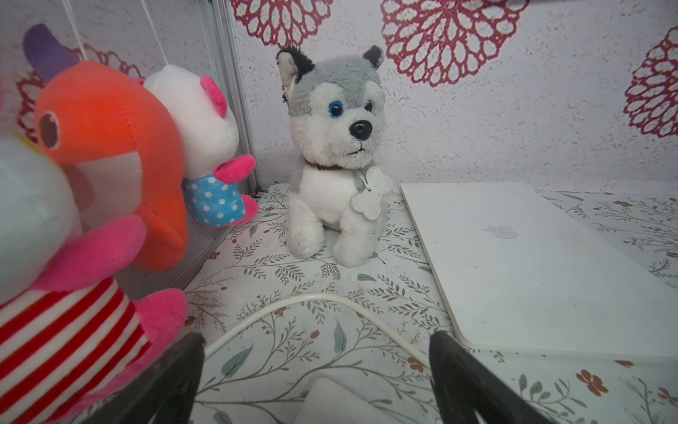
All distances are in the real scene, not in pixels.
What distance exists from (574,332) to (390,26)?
41.6 centimetres

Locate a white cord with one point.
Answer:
(279,304)

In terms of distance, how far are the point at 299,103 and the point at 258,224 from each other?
209 millimetres

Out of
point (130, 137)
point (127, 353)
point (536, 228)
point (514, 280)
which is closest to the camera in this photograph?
point (127, 353)

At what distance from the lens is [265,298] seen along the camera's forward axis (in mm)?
262

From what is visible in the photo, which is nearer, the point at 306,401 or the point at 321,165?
the point at 306,401

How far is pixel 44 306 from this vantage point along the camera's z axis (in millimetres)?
118

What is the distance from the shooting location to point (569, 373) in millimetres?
178

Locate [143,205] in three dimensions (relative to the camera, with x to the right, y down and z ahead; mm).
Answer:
(-150, -4, 200)

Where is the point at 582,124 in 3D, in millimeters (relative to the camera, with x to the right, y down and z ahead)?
(423, -130, 383)

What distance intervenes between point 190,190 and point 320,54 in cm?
30.4

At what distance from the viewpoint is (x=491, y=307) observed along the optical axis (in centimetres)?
21.3

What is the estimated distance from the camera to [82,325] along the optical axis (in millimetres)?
128

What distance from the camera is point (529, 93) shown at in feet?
1.24

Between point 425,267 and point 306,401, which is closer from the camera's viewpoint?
point 306,401

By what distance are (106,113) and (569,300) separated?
0.40m

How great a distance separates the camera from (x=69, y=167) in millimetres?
164

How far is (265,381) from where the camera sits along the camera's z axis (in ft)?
0.63
